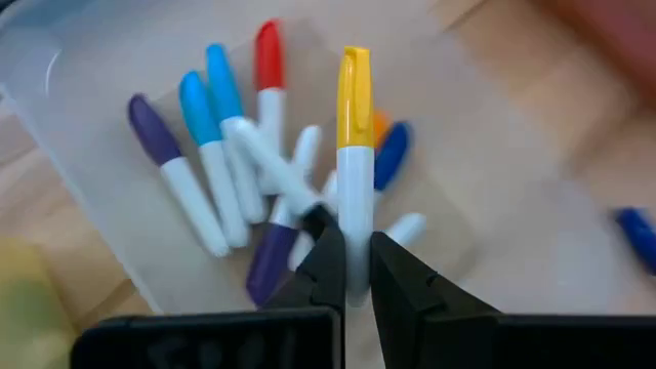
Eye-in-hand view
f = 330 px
Depth reading at the spot at 580,296? In inches, please.
Answer:
6.6 inches
Find the distance between the yellow-capped marker at 355,163 and the camera. In inches, please.
Answer:
4.1 inches
Is the spot at 479,181 more than 2.8 inches from where the picture was taken? (Y/N)
Answer:
Y
Is the spot at 433,73 out past 14 inches from the camera? (Y/N)
Answer:
N
Which of the two, the spot at 613,154 or the spot at 317,261, is further from the camera?
Answer:
the spot at 613,154
What's the depth to the spot at 559,255? In inches, please.
Answer:
6.7 inches
Not the pixel distance, the real one: how far is the yellow-capped marker at 355,163 from the spot at 479,181? In inches, please.
Answer:
3.8 inches
How far is it from the spot at 317,261 over to the spot at 559,255? In inches, please.
Answer:
5.9 inches
